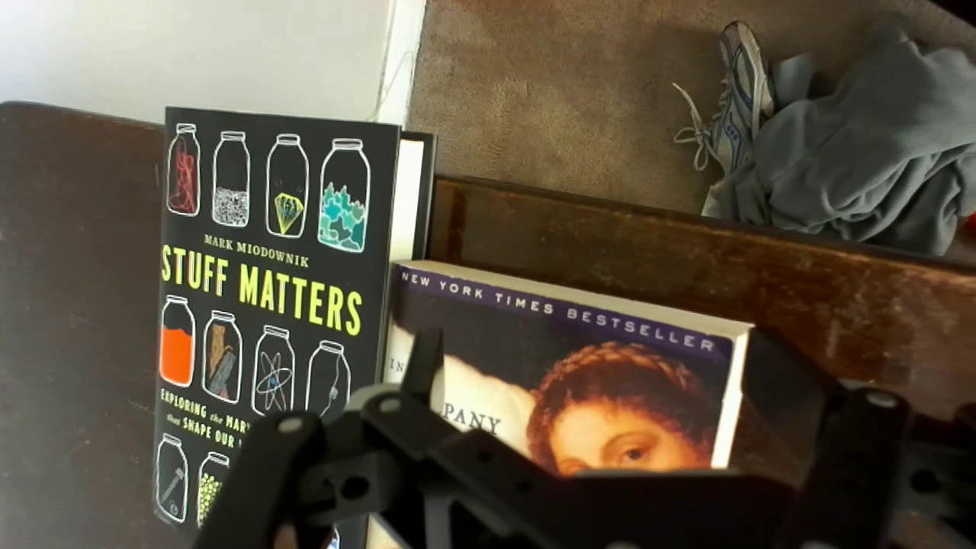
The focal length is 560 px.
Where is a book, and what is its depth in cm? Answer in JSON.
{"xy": [595, 376], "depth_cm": 19.0}
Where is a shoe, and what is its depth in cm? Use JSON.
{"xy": [723, 138], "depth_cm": 86.4}
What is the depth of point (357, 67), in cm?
108.1
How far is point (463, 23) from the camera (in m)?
1.148
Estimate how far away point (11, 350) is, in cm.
41.6
